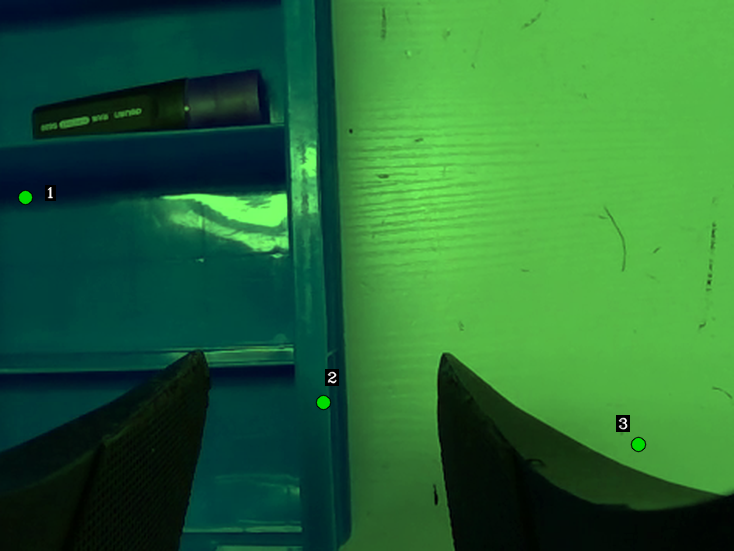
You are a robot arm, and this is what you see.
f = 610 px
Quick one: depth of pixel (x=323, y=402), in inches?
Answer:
Looking through the camera, pixel (x=323, y=402) is about 7.2 inches away.
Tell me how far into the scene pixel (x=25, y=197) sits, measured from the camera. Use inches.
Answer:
Pixel (x=25, y=197) is at a depth of 10.8 inches.
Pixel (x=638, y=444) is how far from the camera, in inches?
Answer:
The estimated depth of pixel (x=638, y=444) from the camera is 10.0 inches.
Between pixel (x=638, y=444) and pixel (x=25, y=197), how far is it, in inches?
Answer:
Pixel (x=25, y=197) and pixel (x=638, y=444) are 11.5 inches apart.
